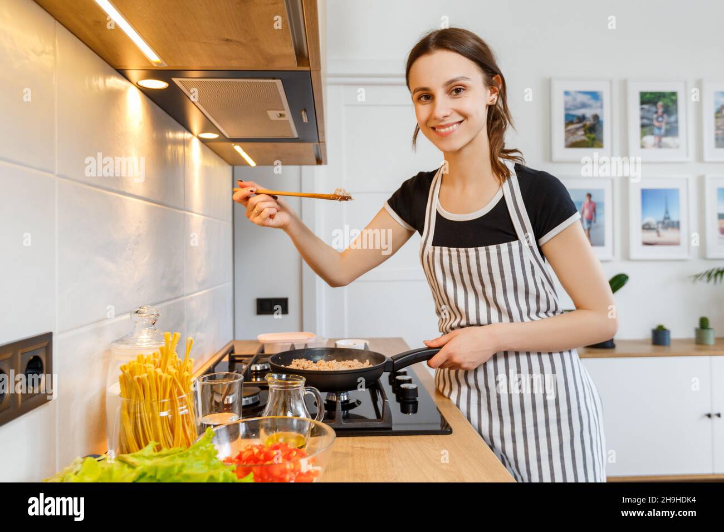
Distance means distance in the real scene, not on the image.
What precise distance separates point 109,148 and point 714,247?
2893 millimetres

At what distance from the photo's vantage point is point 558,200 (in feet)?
3.46

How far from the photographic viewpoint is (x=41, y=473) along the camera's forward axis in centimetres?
67

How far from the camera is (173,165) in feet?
4.15

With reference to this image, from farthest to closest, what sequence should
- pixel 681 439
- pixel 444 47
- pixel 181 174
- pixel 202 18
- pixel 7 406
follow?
pixel 681 439, pixel 181 174, pixel 444 47, pixel 202 18, pixel 7 406

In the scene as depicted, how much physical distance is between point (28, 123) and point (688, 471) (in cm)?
283

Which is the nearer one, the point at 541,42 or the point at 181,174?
the point at 181,174

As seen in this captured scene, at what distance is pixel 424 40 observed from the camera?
3.69ft

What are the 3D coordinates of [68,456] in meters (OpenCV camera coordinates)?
(-0.45, 0.29, 0.74)

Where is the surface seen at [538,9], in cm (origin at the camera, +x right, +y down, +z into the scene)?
(92, -134, 252)

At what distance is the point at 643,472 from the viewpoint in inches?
89.5

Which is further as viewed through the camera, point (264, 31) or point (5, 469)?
point (264, 31)

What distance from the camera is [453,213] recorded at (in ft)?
3.83

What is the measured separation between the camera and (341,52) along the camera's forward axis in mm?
2434

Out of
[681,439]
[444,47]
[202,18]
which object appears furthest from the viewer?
[681,439]

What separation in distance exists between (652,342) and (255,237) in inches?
80.1

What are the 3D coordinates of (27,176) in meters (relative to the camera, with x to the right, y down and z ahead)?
(-0.44, -0.12, 0.63)

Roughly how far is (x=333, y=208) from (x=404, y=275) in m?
0.49

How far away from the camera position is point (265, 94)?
1083 millimetres

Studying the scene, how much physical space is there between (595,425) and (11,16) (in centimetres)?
125

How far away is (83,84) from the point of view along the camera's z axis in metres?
0.79

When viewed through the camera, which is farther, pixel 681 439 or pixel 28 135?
pixel 681 439

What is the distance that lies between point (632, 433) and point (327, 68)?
2.29 m
